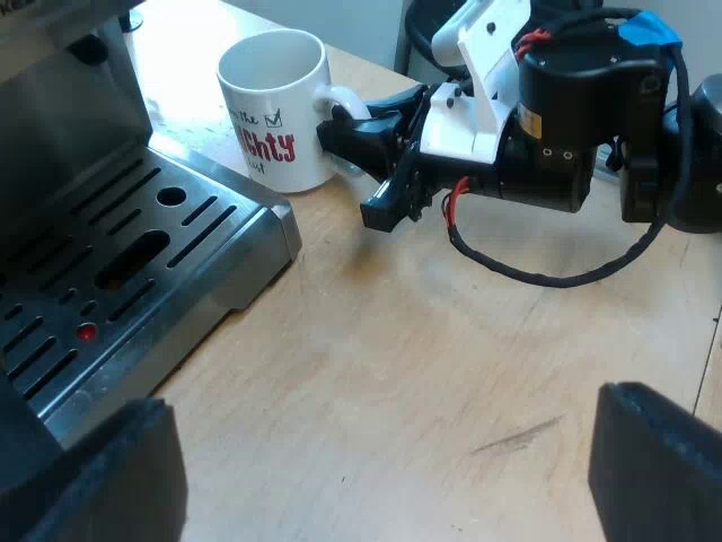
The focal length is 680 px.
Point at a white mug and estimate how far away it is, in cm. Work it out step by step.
Location: (271, 107)
Edges: (268, 32), (324, 182)
Apparent size = sqrt((324 - 268)^2 + (182 - 32)^2) = 160 px
True size ≈ 11.7 cm
Depth = focal length * true size / apparent size = 680 * 11.7 / 160 = 49.7 cm
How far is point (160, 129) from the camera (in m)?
0.585
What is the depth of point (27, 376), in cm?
36.1
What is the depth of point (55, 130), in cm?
42.1
